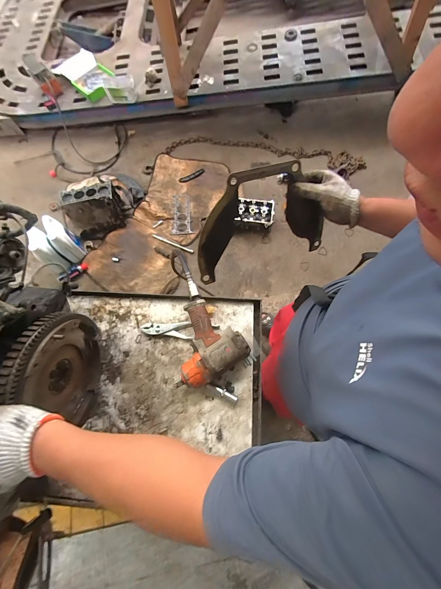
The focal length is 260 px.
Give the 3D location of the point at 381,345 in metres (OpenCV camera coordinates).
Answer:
(0.151, 0.047, 0.243)

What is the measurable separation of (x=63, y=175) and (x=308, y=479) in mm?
2410

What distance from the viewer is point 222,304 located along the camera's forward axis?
2.207 ft

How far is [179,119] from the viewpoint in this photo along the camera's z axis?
2041mm

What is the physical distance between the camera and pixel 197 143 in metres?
1.976

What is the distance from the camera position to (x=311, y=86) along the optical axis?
1761 mm

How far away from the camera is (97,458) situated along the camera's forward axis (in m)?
0.298

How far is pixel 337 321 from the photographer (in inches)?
14.34

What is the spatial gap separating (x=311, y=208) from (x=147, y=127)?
200.3cm

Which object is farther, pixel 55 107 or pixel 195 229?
pixel 55 107

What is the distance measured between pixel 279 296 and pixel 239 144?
1.226 metres

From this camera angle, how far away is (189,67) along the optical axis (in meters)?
1.611

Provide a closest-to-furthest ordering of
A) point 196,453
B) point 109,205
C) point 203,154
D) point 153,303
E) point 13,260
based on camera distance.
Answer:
point 196,453, point 13,260, point 153,303, point 109,205, point 203,154

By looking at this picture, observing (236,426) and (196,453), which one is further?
(236,426)

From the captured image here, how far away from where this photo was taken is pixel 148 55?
1913mm

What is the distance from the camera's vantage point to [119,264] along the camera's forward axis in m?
1.708

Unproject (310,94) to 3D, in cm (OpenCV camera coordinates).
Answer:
(63.4, -141.1, 182.9)

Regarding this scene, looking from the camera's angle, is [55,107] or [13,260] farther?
[55,107]

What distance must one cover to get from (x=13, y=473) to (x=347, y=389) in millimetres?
401

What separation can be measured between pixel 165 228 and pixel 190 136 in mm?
813

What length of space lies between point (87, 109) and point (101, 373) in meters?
2.184

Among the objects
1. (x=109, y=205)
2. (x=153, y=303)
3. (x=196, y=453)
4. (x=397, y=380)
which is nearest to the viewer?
(x=397, y=380)

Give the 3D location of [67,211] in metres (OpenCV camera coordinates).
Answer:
(-0.965, -0.521, 1.632)
